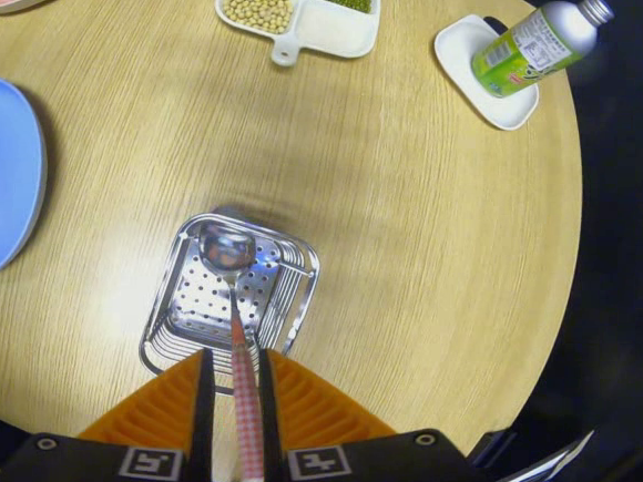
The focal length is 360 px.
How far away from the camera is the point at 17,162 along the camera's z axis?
0.205 metres

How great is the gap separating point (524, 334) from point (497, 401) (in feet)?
0.294

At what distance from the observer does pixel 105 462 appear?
5.8cm

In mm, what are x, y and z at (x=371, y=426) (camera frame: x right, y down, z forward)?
(18, 63, 95)

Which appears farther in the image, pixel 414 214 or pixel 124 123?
pixel 414 214

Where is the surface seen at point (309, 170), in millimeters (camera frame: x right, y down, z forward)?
(-8, -63, 277)

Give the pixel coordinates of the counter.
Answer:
[405, 214]

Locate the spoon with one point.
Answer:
(236, 315)

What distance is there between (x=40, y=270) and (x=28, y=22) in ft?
0.949

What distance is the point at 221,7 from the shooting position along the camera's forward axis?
245 mm

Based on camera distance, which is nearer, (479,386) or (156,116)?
(156,116)

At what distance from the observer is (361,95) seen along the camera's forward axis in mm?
291

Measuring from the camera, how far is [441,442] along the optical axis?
0.252 ft

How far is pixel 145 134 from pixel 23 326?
0.210 meters

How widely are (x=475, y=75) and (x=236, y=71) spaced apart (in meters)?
0.242

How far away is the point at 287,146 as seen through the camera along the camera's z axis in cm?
27.3

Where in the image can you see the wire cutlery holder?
(284, 297)

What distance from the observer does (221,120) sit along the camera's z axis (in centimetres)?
26.0

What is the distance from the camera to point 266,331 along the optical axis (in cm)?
25.9

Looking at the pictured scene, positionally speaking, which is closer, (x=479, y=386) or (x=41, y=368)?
(x=41, y=368)
